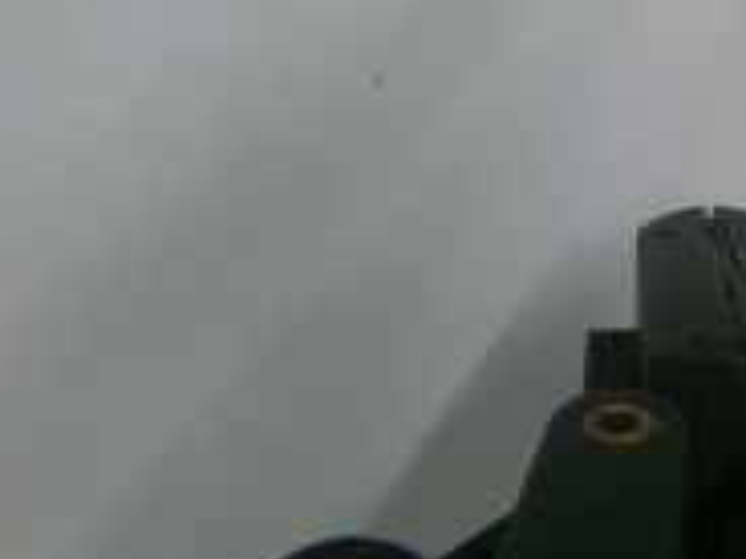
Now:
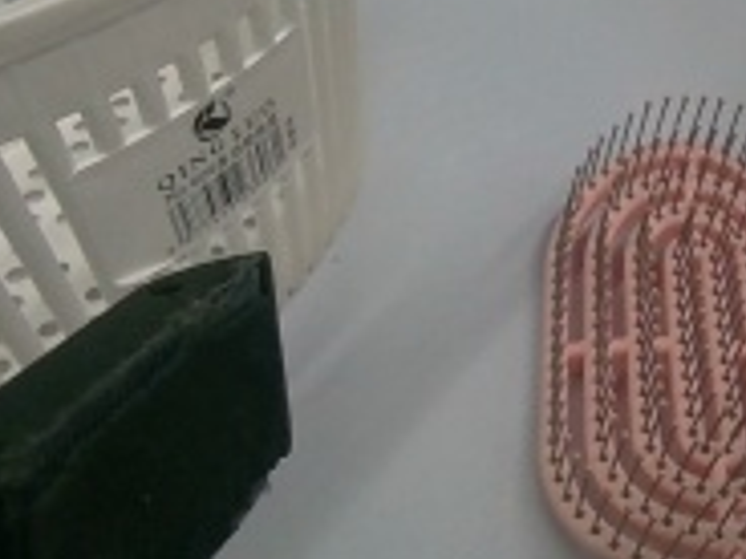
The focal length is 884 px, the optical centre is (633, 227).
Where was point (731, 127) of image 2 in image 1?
out of view
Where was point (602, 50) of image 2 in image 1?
out of view
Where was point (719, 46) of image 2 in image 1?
out of view
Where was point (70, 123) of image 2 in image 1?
out of view
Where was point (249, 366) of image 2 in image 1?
on the gripper
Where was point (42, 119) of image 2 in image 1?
out of view
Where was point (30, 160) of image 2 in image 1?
out of view
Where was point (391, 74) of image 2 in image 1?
out of view
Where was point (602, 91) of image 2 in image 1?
out of view
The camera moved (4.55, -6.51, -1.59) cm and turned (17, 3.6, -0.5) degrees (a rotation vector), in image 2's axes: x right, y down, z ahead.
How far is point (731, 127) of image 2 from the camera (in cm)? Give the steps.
Same point in image 1: out of view, so can't triangulate
Depth ≈ 27.9 cm
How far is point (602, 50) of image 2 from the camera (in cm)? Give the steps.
Same point in image 1: out of view, so can't triangulate
Depth ≈ 29.7 cm
